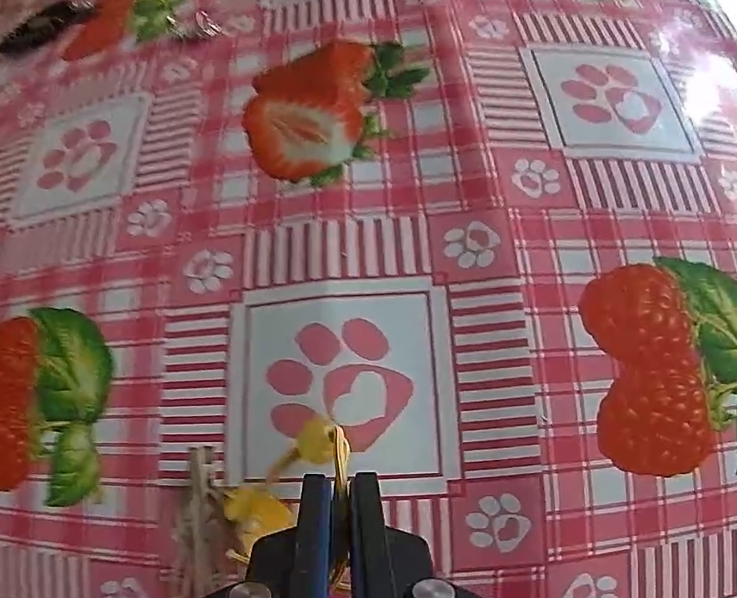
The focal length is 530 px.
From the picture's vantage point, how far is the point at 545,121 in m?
0.209

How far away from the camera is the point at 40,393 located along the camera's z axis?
0.599 feet

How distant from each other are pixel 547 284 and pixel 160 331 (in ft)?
0.465

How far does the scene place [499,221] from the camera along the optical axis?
18.9 cm

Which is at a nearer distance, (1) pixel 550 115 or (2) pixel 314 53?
(1) pixel 550 115

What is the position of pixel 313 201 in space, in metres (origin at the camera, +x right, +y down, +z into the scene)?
(-0.021, -0.038, 0.202)

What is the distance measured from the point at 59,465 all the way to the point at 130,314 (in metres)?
0.066

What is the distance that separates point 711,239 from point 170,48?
0.916 ft

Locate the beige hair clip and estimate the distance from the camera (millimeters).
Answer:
(198, 529), 158 millimeters

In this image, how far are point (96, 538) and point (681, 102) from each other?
1.026 ft

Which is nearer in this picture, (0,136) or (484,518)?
(484,518)

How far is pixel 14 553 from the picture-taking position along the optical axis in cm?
15.7

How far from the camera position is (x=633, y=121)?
8.16 inches

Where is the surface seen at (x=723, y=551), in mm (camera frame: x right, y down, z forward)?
(125, 82, 138)

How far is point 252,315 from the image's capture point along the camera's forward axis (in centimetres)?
18.6

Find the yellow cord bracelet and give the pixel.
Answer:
[317, 438]

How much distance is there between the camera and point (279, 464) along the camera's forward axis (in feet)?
0.539

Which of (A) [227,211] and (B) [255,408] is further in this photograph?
(A) [227,211]

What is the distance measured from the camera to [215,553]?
0.154m
